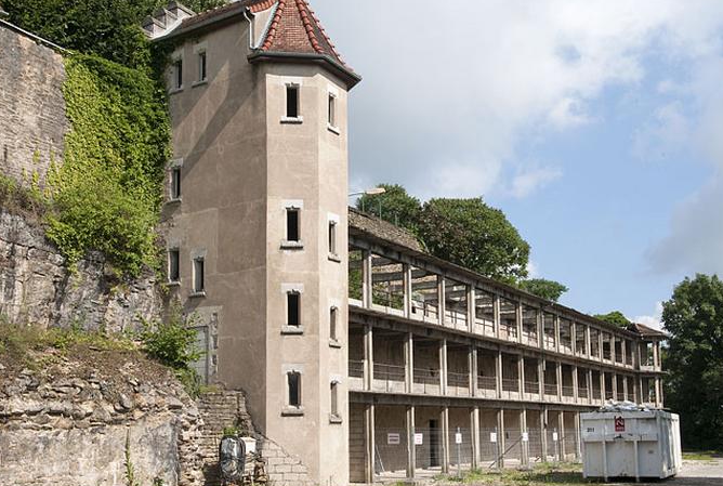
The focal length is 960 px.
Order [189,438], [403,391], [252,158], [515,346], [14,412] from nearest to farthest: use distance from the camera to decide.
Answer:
[14,412]
[189,438]
[252,158]
[403,391]
[515,346]

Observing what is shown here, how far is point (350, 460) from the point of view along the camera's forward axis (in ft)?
117

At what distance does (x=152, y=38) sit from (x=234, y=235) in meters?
8.39

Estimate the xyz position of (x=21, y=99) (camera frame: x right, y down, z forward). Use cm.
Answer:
(-1016, -430, 2899)

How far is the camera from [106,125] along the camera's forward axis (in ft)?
106

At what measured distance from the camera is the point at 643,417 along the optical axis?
113 feet

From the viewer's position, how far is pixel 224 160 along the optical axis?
32044mm

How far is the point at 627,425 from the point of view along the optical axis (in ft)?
113

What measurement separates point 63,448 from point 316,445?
9.88 metres

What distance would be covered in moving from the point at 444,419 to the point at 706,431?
41.7 metres

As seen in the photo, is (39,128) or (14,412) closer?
(14,412)

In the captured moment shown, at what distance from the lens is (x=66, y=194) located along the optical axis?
29591 millimetres

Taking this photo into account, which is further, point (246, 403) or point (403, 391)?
point (403, 391)

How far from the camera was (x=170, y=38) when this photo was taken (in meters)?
33.9

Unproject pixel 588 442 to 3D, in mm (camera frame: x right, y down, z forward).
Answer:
(8316, 7304, 35124)

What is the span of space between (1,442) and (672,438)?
27.0 metres

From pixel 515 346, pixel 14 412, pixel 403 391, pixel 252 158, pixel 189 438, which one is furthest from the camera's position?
pixel 515 346

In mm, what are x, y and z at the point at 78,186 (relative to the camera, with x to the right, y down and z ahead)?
(-8876, -1768, 30445)

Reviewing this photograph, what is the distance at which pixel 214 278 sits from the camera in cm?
3148

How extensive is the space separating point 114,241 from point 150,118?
549 cm

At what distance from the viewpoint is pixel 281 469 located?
2907cm

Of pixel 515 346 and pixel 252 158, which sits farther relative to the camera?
pixel 515 346

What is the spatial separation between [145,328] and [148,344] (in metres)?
3.04
